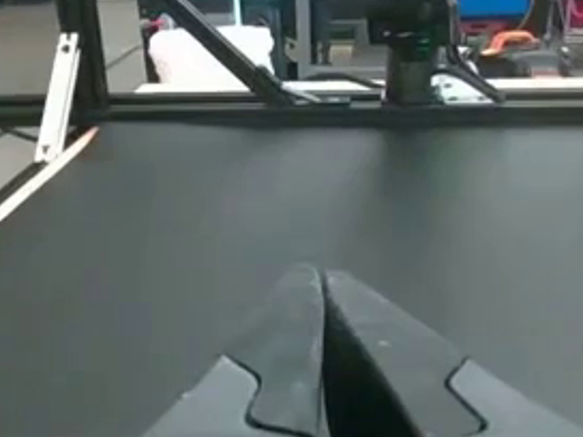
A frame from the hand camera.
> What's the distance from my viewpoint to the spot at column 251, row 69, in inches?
29.9 in, roughly.
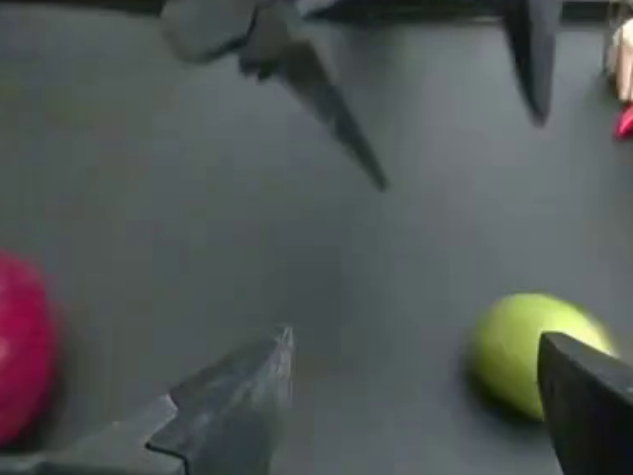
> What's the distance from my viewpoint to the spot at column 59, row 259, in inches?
12.0 in, roughly.
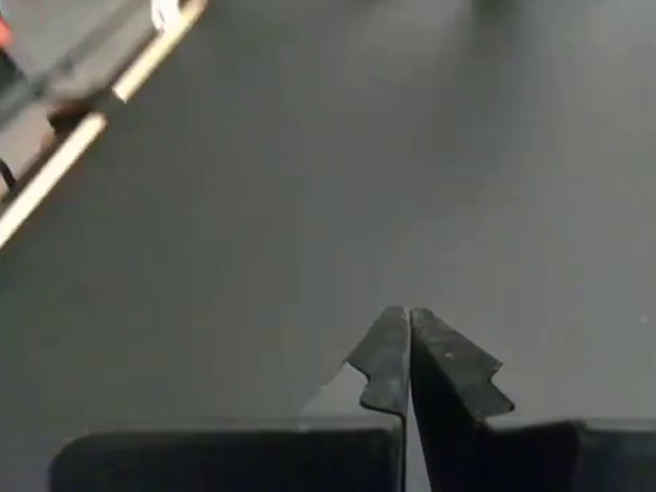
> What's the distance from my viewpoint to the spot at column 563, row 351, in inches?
7.9 in, roughly.
